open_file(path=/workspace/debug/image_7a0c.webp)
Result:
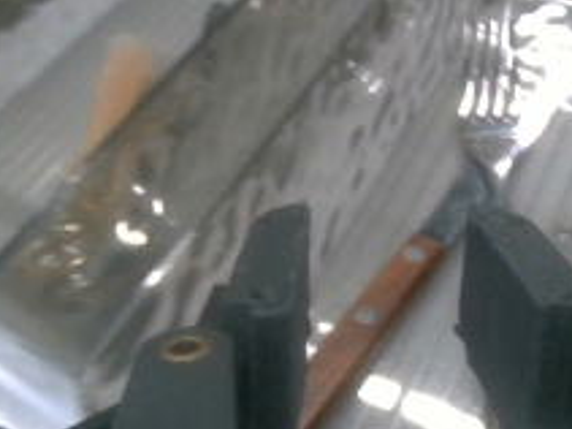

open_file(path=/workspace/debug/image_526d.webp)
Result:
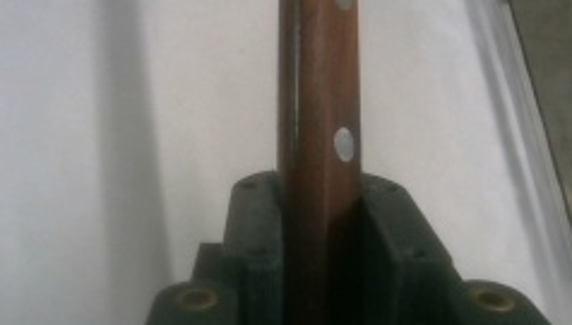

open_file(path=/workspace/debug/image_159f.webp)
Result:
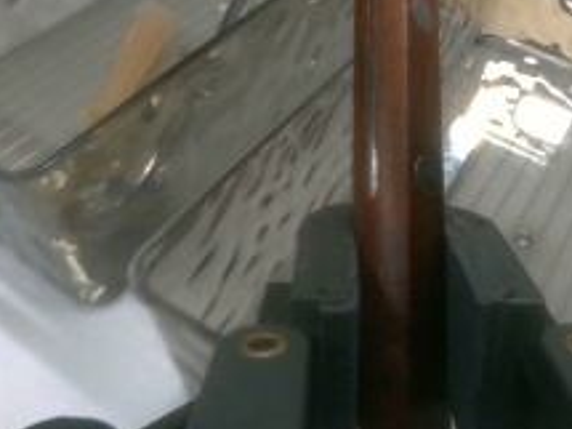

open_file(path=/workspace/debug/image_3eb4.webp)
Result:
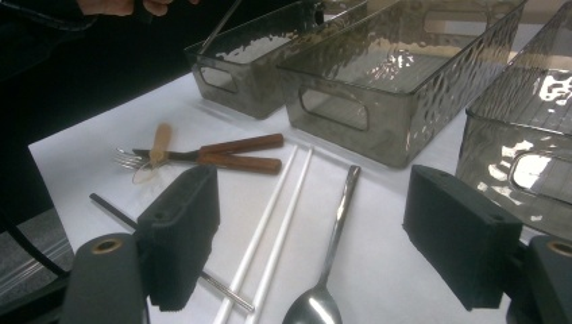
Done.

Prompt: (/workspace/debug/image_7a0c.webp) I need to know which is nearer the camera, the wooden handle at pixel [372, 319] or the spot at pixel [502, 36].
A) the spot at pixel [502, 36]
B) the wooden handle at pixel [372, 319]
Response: B) the wooden handle at pixel [372, 319]

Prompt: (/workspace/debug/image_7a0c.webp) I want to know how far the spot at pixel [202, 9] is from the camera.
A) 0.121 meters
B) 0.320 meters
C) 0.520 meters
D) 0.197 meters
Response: B) 0.320 meters

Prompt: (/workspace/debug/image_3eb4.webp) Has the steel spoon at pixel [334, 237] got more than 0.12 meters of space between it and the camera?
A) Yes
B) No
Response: A) Yes

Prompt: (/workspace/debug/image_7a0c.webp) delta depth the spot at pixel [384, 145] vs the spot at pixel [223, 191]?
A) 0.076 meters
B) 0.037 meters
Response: A) 0.076 meters

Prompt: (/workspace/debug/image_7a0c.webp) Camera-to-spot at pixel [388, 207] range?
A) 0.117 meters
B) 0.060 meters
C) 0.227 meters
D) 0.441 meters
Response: C) 0.227 meters

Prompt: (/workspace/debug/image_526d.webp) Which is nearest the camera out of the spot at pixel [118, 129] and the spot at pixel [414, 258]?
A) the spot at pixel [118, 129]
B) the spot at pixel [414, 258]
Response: B) the spot at pixel [414, 258]

